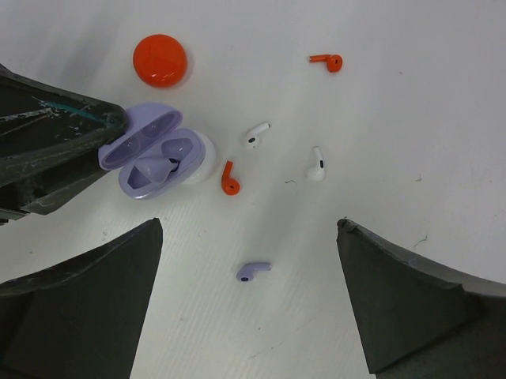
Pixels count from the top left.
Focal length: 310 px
**Question:** Robot, how far forward along the tool axis is the white earbud at x=315, y=174 from your fingertips (metres)?
**Answer:** 0.108 metres.

**Question:** For alignment with the rounded lavender charging case at x=159, y=157, would you move the gripper left or right?
**Answer:** Left.

**Question:** How far forward must the end effector still travel before its fingertips come level with the rounded lavender charging case at x=159, y=157 (metres)?
**Answer:** 0.029 metres.

**Question:** 0.02 metres forward along the gripper axis — would that still leave it short of the lavender earbud at x=245, y=275? Yes or no?
**Answer:** Yes.

